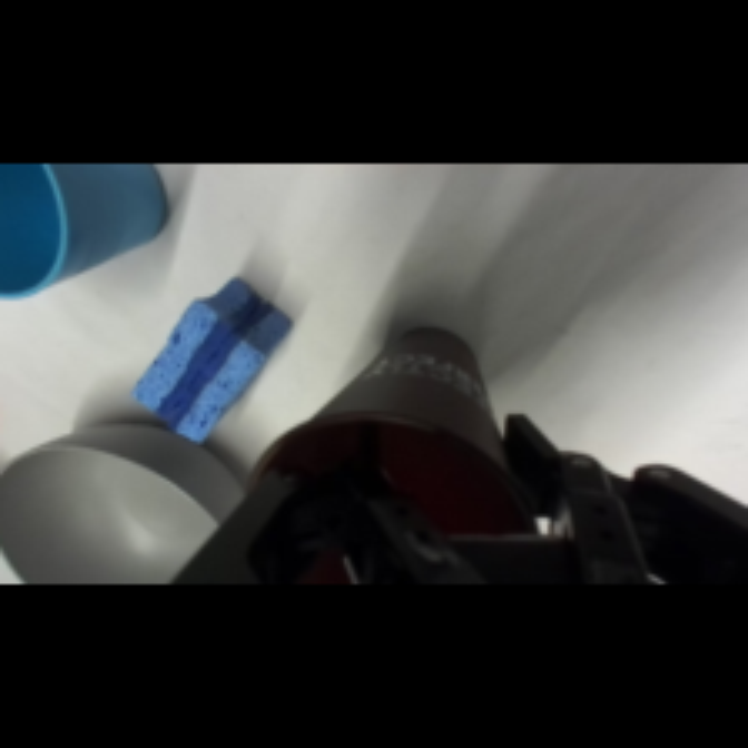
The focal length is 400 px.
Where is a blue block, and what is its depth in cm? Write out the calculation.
Location: (222, 342)
Edge pixels: (165, 419), (255, 299)
Span in the image = √((255 − 165)² + (419 − 299)²) = 150 px
Real span ≈ 8.0 cm
Depth = focal length × real span / span in the image = 400 × 8.0 / 150 = 21.3 cm
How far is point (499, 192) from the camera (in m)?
0.198
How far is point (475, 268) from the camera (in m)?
0.214
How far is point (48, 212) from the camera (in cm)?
21.8
